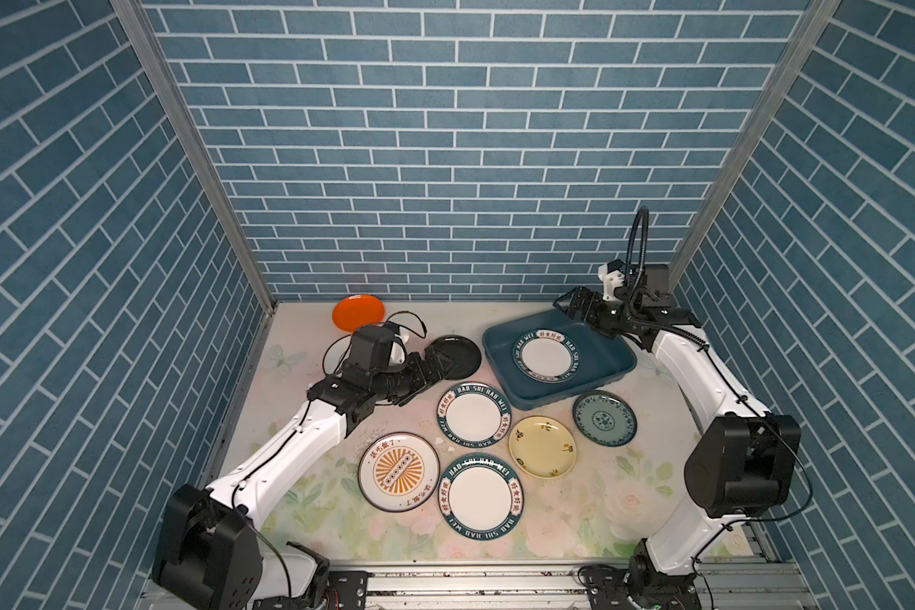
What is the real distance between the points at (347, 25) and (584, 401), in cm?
93.9
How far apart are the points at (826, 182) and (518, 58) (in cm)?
60.0
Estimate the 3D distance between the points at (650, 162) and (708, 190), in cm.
18.3
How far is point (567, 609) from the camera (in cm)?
73.8
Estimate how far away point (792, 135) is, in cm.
79.9
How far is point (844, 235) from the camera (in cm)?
68.4
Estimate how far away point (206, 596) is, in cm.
41.2
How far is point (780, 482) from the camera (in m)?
0.485
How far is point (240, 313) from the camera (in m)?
1.144
